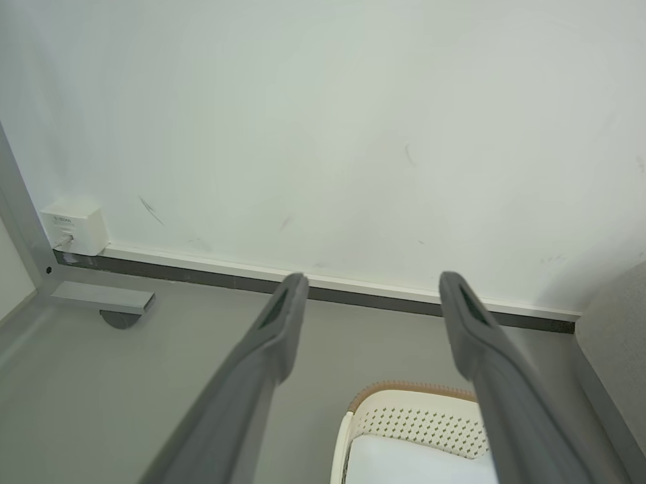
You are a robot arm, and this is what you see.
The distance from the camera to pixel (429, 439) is 48.0 centimetres.
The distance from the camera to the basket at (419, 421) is 46.7 centimetres.
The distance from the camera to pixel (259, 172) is 63.0 centimetres.
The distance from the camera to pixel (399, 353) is 67.7 centimetres.
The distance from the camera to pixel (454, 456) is 47.2 centimetres.
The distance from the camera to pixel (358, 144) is 57.9 centimetres.
